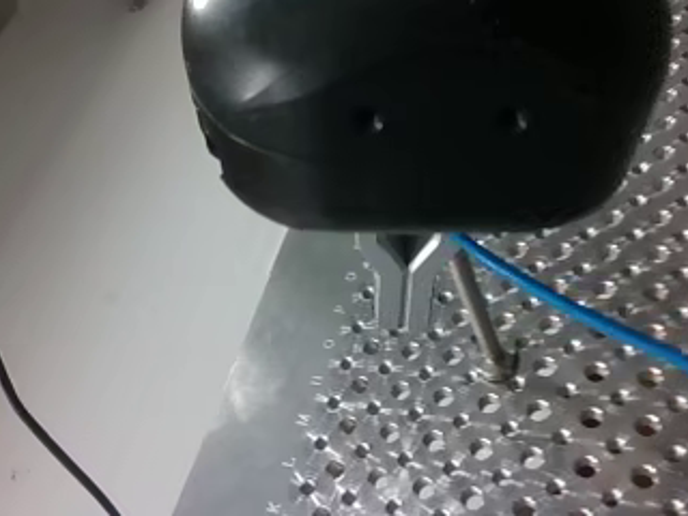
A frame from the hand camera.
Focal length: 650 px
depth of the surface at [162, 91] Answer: Approx. 1884 mm.
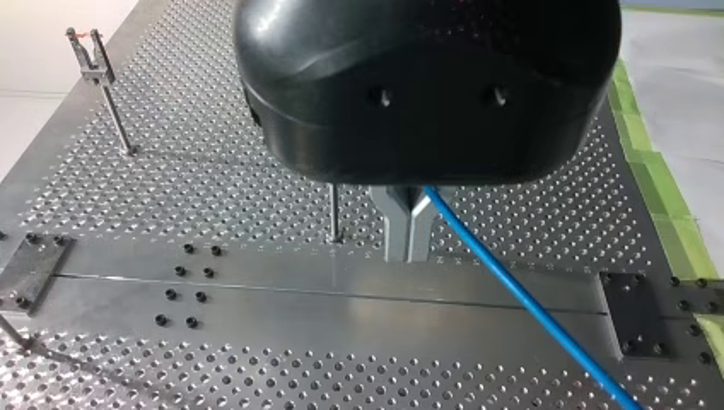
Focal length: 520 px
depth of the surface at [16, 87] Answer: Approx. 1816 mm.
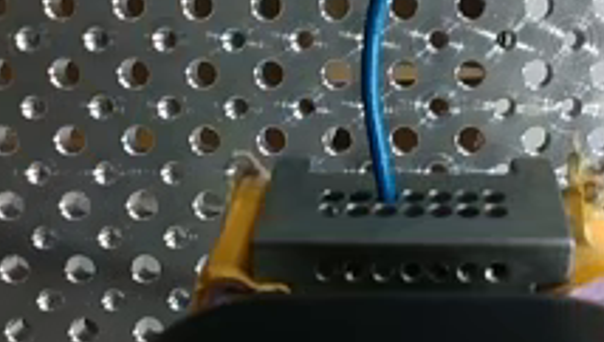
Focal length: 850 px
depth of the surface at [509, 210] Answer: Approx. 116 mm.
